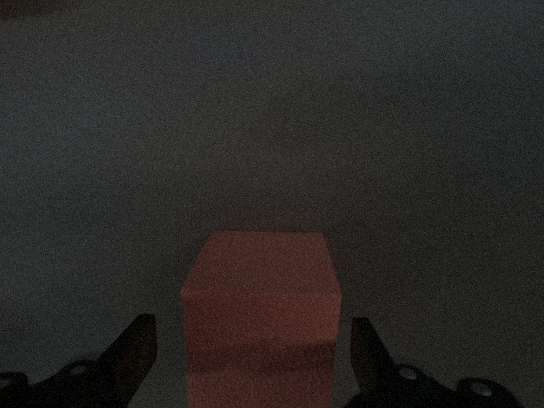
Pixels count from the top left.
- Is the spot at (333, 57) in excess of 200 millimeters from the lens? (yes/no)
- no
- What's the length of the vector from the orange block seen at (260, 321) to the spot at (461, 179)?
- about 127 millimeters
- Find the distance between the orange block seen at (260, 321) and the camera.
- about 123 millimeters
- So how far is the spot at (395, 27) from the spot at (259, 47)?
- about 63 millimeters
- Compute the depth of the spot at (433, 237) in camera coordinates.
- about 180 millimeters
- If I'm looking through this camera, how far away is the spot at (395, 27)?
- about 151 millimeters
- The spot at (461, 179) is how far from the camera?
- about 171 millimeters
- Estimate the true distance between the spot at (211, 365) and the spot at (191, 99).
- about 119 millimeters
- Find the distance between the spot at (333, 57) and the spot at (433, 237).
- about 109 millimeters
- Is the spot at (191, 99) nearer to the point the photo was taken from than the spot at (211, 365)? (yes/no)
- no
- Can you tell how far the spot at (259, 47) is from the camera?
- about 155 millimeters
